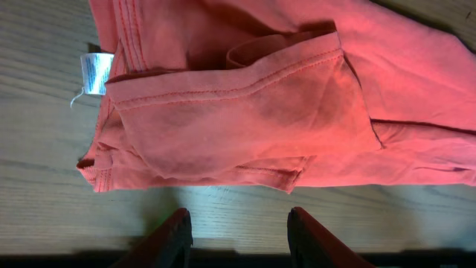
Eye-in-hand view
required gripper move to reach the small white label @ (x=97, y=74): 0.104 m to the left, then 0.034 m up, then 0.106 m forward.
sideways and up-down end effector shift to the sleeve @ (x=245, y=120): 0.005 m to the right, then 0.001 m up.
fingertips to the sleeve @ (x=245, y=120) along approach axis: 0.099 m.
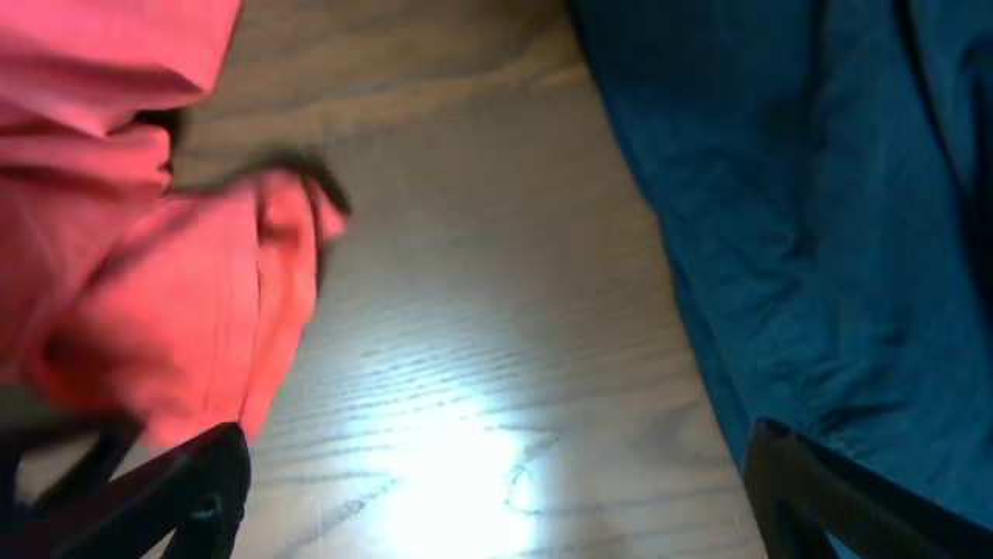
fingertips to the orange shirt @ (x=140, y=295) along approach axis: 0.156 m.
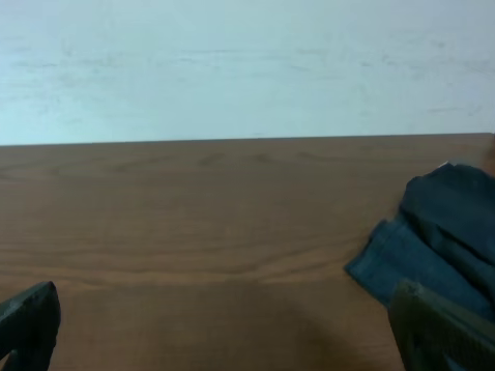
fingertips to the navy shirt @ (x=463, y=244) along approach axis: 0.178 m.
